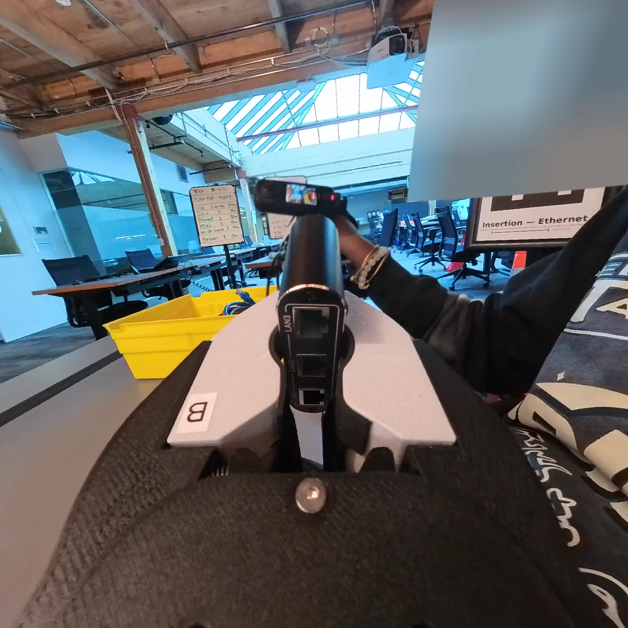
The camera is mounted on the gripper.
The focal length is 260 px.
<question>Using depth, how far is pixel [181, 27] from pixel [395, 291]? [feet] No need to be exact. Return JSON.</question>
<answer>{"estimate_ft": 16}</answer>
<question>Compute the norm of the vector from pixel [215, 200] to pixel [50, 52]. [feet] No need to be exact. Return JSON.</question>
<answer>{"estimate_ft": 11}</answer>
<question>Is it more than 0.8 feet from the camera to pixel [560, 239]? Return JSON.</question>
<answer>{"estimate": true}</answer>
<question>Is the camera closer to pixel [181, 27] than to pixel [237, 608]? Return JSON.</question>
<answer>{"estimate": false}</answer>
<question>From this vantage point, how far off is pixel [215, 200]? [feet] No need to be exact. Return JSON.</question>
<answer>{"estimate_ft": 5}</answer>
<question>How far from pixel [560, 239] is pixel [254, 76]? [feet] No need to be exact. Return JSON.</question>
<answer>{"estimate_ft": 15}</answer>
